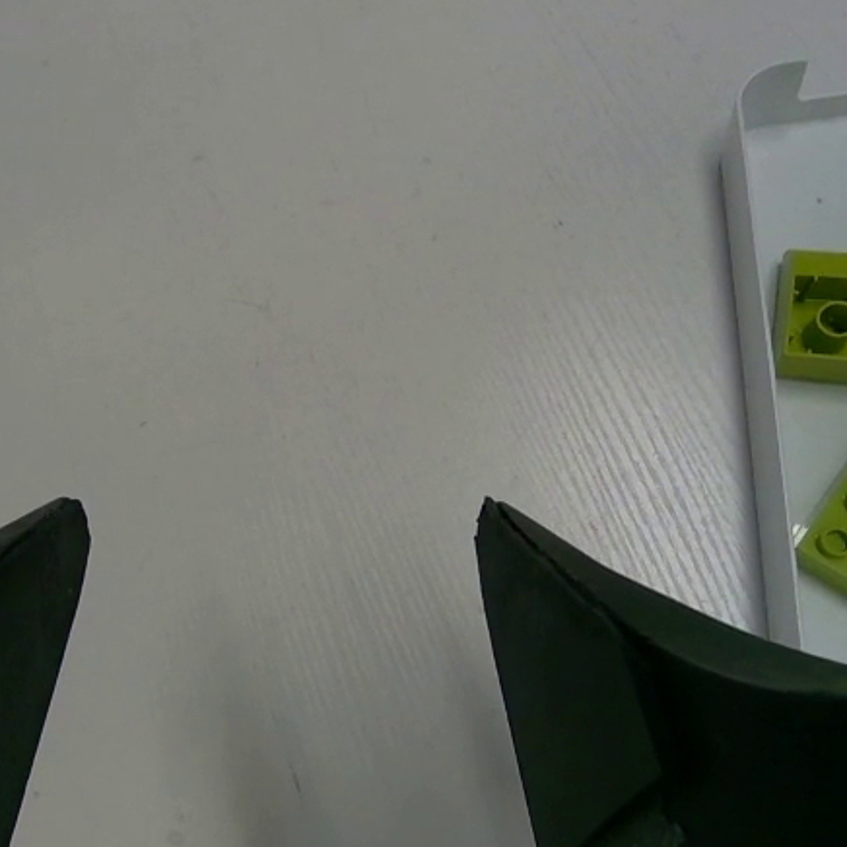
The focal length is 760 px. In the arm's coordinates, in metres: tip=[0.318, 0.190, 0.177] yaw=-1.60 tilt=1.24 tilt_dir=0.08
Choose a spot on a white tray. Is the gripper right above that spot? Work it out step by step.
White tray: pixel (824, 171)
Spot straight below the gripper: (418, 608)
Gap right in the picture ≈ 0.165 m
Gap up in the picture ≈ 0.160 m
Picture right, in the arm's axes = (cos(yaw), sin(yaw)) = (cos(-1.60), sin(-1.60)) = (-0.029, -1.000)
Picture up, in the arm's axes = (-sin(yaw), cos(yaw)) = (1.000, -0.029)
Move = gap right × picture right + gap up × picture up = 0.165 × (-0.029, -1.000) + 0.160 × (1.000, -0.029) = (0.155, -0.170) m
Target = tip + move = (0.318, 0.190) + (0.155, -0.170) = (0.473, 0.020) m
Length of the move = √(0.155² + (-0.170)²) = 0.230 m
Lined up (within 0.02 m)? 0.230 ≥ 0.02, so no
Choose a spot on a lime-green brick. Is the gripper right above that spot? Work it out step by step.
Lime-green brick: pixel (838, 296)
Spot straight below the gripper: (418, 608)
Gap right in the picture ≈ 0.156 m
Gap up in the picture ≈ 0.102 m
Picture right, in the arm's axes = (cos(yaw), sin(yaw)) = (cos(-1.60), sin(-1.60)) = (-0.029, -1.000)
Picture up, in the arm's axes = (-sin(yaw), cos(yaw)) = (1.000, -0.029)
Move = gap right × picture right + gap up × picture up = 0.156 × (-0.029, -1.000) + 0.102 × (1.000, -0.029) = (0.097, -0.159) m
Target = tip + move = (0.318, 0.190) + (0.097, -0.159) = (0.415, 0.031) m
Length of the move = √(0.097² + (-0.159)²) = 0.186 m
Lined up (within 0.02 m)? 0.186 ≥ 0.02, so no
